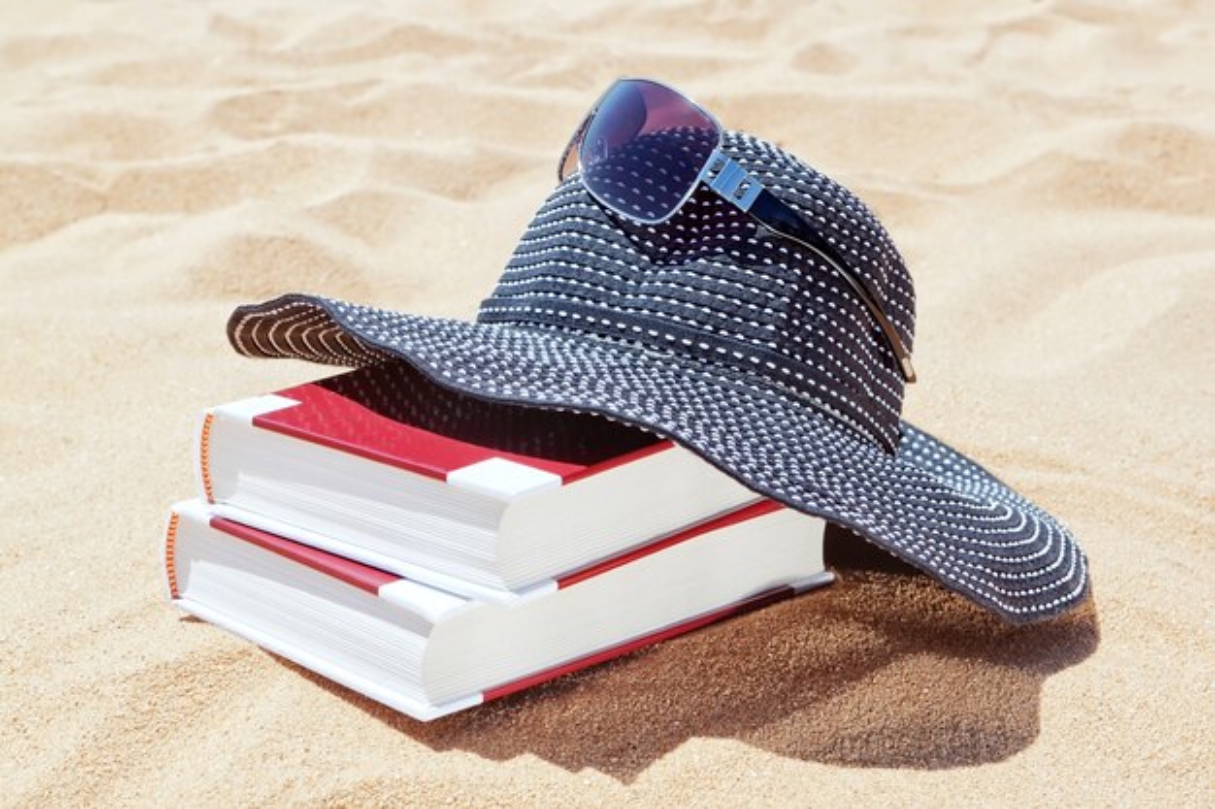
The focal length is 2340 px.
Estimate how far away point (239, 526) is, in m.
0.986
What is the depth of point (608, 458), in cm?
92.9
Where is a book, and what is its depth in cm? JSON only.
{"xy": [474, 633], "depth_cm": 92.3}
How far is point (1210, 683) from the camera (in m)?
1.006
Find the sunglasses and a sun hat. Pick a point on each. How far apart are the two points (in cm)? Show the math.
Sunglasses: pixel (682, 158), depth ≈ 101.4 cm
Sun hat: pixel (722, 371), depth ≈ 97.5 cm
Difference in the image plane ≈ 9.4 cm
Depth difference = 101.4 - 97.5 = 3.9 cm
Total distance = √(difference in the image plane² + depth difference²) = √(9.4² + 3.9²) = 10.2 cm
